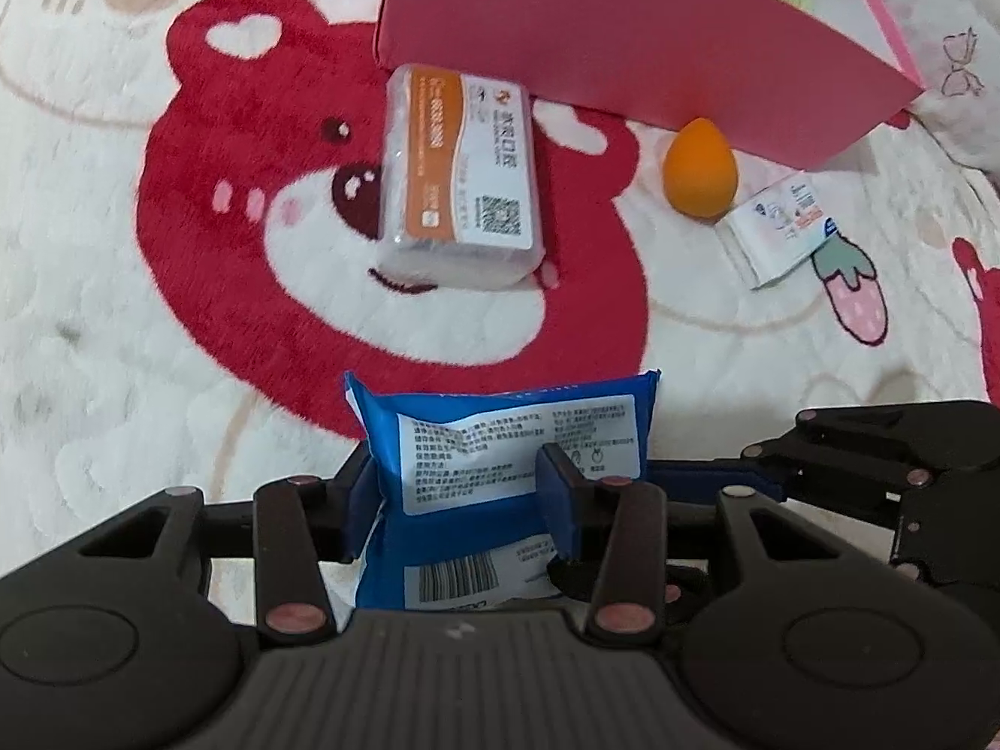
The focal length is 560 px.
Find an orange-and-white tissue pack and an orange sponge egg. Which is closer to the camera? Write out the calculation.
Orange-and-white tissue pack: pixel (462, 181), depth ≈ 20.2 cm
Orange sponge egg: pixel (702, 164), depth ≈ 24.1 cm
Comparison: 20.2 < 24.1
Closer to the camera: orange-and-white tissue pack
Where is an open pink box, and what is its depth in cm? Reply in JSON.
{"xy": [600, 18], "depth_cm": 20.5}
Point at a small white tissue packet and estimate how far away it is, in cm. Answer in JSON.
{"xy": [781, 230], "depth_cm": 25.8}
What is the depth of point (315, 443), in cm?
18.4
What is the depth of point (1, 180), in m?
0.186
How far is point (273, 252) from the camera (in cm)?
20.6
